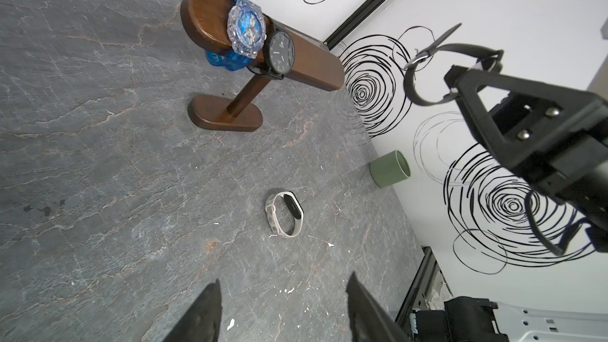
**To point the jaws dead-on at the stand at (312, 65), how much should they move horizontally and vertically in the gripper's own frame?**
0.04 metres to the right and 0.05 metres up should do it.

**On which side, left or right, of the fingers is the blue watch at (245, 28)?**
My answer: left.

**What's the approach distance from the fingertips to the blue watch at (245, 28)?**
0.17 metres forward.

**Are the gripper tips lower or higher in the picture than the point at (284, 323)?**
The gripper tips are higher in the picture.

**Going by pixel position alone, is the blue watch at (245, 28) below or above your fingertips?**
In the picture, the blue watch at (245, 28) is above the fingertips.

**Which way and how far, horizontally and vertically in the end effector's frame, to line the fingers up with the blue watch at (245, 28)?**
The in-plane displacement from the gripper axis to the blue watch at (245, 28) amounts to 0.03 metres to the left and 0.09 metres up.

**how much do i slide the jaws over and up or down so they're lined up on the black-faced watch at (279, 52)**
The offset is 0.00 metres to the left and 0.07 metres up.

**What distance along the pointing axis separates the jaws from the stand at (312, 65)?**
About 0.26 metres, forward only.

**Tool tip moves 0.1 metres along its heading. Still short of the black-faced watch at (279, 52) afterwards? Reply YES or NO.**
YES.

